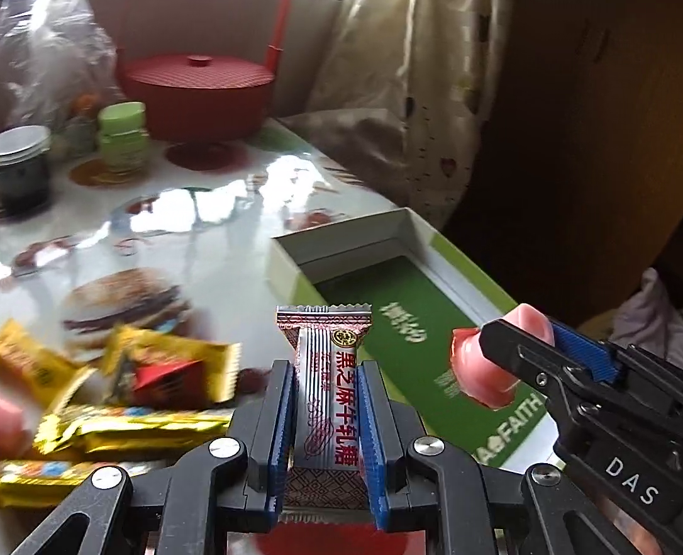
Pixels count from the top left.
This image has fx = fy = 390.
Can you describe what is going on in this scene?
A black gripper with blue pads holds a wrapped candy bar above a shiny, patterned tabletop. Yellow and gold wrapped packets lie on the left, and an open box with a green inside sits on the right, where a second gripper arm holds something pink. Jars, a red lidded container and a curtain are in the background.
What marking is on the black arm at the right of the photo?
It has the letters "DAS" printed on it in white.
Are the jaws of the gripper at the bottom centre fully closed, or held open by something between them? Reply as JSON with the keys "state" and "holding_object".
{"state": "partly open", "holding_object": true}
What's the length of the vector from the green-lidded jar at (123, 136) to the point at (248, 138) (m)?
0.179 m
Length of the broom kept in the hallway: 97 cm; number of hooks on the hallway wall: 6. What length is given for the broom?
97 cm
